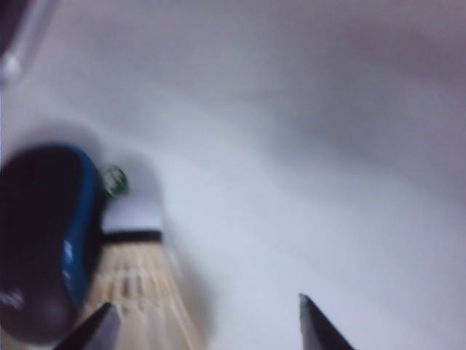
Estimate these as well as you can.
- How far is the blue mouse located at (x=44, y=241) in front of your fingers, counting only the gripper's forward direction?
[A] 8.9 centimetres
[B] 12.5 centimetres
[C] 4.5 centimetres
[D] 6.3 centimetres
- C
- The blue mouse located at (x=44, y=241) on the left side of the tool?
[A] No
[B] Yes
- B
